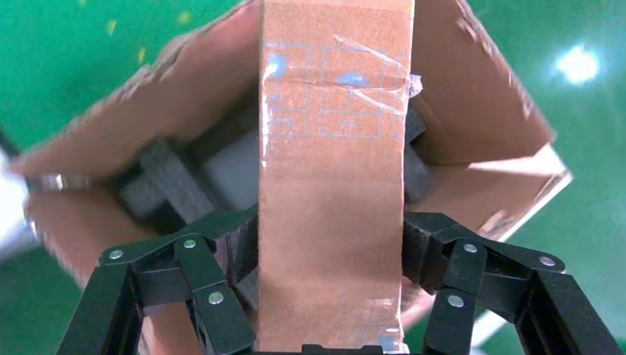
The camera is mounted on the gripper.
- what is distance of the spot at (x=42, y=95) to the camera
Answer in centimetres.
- 46.0 cm
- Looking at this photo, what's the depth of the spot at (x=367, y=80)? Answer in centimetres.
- 12.6 cm
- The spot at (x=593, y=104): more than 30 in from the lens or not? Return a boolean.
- false
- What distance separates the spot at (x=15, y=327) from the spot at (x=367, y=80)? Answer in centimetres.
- 60.3 cm
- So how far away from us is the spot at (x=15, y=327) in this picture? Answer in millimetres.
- 475 mm
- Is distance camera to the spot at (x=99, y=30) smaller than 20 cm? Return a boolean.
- false
